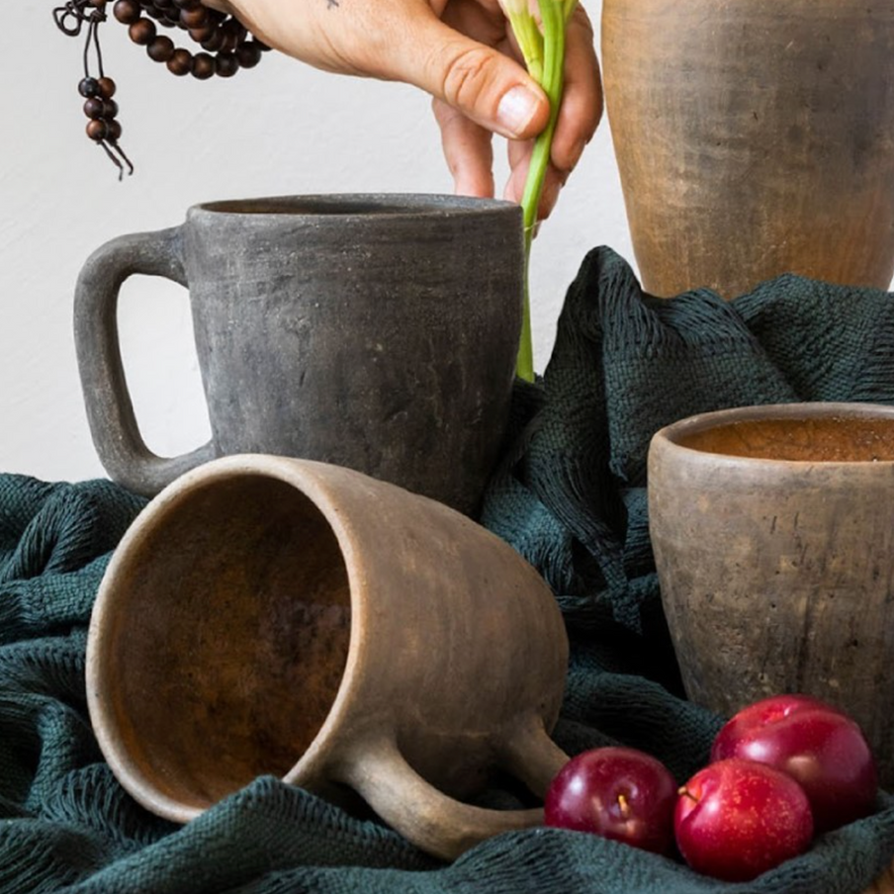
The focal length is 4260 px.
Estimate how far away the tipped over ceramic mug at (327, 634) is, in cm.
108.2
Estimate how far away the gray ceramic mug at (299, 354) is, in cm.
119.6
